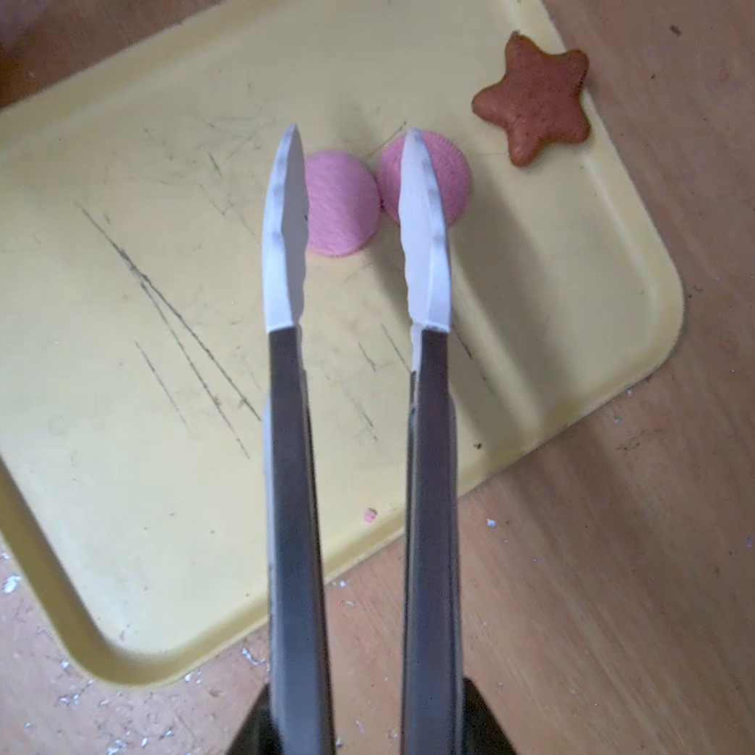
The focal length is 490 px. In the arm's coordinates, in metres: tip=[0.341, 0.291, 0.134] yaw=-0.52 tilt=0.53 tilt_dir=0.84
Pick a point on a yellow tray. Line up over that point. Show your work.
Yellow tray: pixel (105, 451)
Going straight down, the gripper lands at: (359, 705)
Offset right in the picture ≈ -0.094 m
Offset up in the picture ≈ 0.047 m
Picture right, in the arm's axes = (cos(yaw), sin(yaw)) = (cos(-0.52), sin(-0.52)) = (0.868, -0.497)
Picture up, in the arm's axes = (-sin(yaw), cos(yaw)) = (0.497, 0.868)
Move = offset right * picture right + offset up * picture up = -0.094 * (0.868, -0.497) + 0.047 * (0.497, 0.868) = (-0.058, 0.088) m
New position = tip + move = (0.341, 0.291) + (-0.058, 0.088) = (0.283, 0.379) m
Distance to move = sqrt((-0.058)^2 + 0.088^2) = 0.105 m
Lined up already (within 0.02 m)? 0.105 >= 0.02, so no
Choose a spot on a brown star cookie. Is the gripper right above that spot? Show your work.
Brown star cookie: pixel (533, 98)
Going straight down, the gripper lands at: (359, 705)
Offset right in the picture ≈ 0.089 m
Offset up in the picture ≈ 0.195 m
Picture right, in the arm's axes = (cos(yaw), sin(yaw)) = (cos(-0.52), sin(-0.52)) = (0.868, -0.497)
Picture up, in the arm's axes = (-sin(yaw), cos(yaw)) = (0.497, 0.868)
Move = offset right * picture right + offset up * picture up = 0.089 * (0.868, -0.497) + 0.195 * (0.497, 0.868) = (0.174, 0.125) m
New position = tip + move = (0.341, 0.291) + (0.174, 0.125) = (0.515, 0.416) m
Distance to move = sqrt(0.174^2 + 0.125^2) = 0.214 m
Lined up (within 0.02 m)? 0.214 >= 0.02, so no
